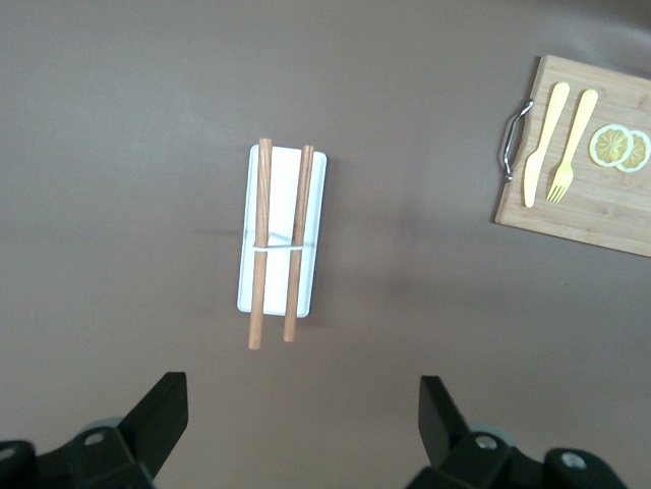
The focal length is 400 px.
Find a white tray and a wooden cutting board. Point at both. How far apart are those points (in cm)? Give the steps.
White tray: pixel (286, 158), depth ≈ 53.1 cm
Wooden cutting board: pixel (604, 209), depth ≈ 58.0 cm
Difference in the image plane ≈ 47.1 cm
Depth difference = 58.0 - 53.1 = 4.9 cm
Total distance = sqrt(difference in the image plane^2 + depth difference^2) = sqrt(47.1^2 + 4.9^2) = 47.4 cm
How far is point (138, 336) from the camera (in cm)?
58.2
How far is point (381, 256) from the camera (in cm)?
58.3
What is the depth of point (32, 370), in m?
0.581
